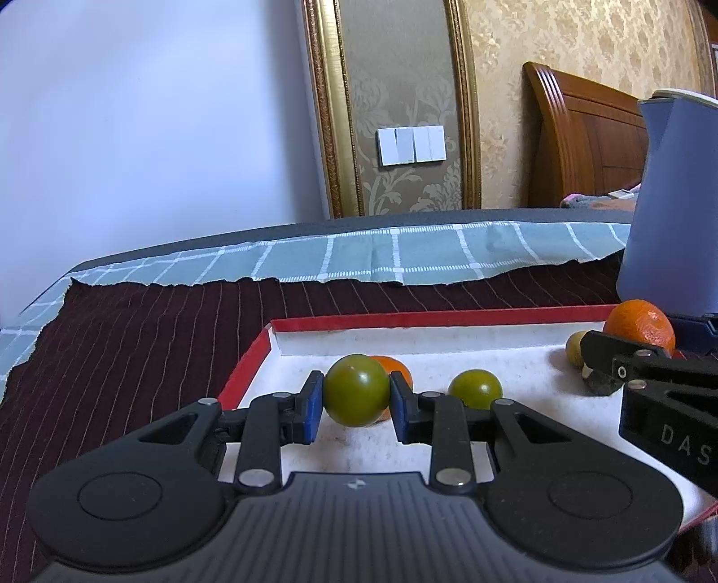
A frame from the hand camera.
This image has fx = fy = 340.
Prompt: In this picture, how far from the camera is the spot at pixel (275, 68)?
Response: about 0.650 m

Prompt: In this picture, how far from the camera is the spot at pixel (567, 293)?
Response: about 0.294 m

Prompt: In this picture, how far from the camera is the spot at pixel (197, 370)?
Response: about 0.262 m

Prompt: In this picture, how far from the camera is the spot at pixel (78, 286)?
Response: about 0.430 m

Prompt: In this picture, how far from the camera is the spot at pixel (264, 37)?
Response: about 0.603 m

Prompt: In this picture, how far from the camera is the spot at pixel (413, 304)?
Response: about 0.313 m

